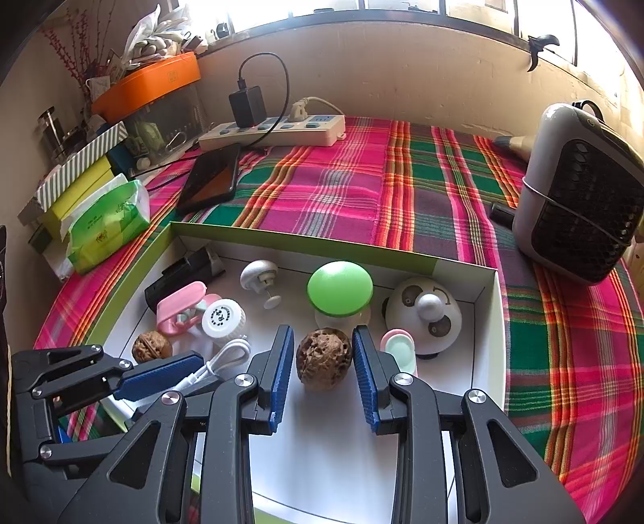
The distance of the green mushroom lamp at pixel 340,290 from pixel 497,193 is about 229 millimeters.
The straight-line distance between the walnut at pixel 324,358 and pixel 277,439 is 54 millimeters.
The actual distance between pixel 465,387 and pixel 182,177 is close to 414 millimeters.
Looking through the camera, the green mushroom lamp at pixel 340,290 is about 123 millimeters away.
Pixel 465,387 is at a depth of 108 millimeters.
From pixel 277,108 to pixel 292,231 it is 390 millimeters.
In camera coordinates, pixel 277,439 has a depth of 106 millimeters.
